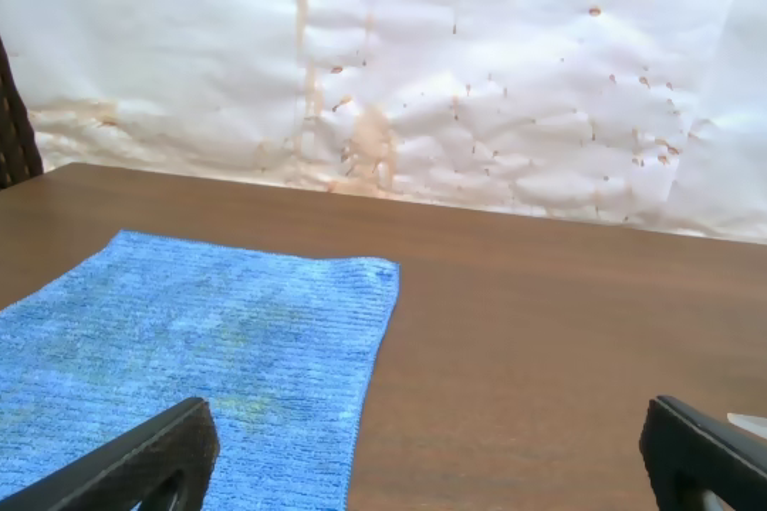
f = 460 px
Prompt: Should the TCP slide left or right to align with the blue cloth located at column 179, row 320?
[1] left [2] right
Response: [1] left

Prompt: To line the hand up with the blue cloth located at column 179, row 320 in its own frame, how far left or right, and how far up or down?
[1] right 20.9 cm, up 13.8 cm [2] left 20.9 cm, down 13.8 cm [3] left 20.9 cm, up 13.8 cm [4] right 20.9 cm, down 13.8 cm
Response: [2] left 20.9 cm, down 13.8 cm

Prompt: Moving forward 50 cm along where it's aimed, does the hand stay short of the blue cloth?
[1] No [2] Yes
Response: [1] No

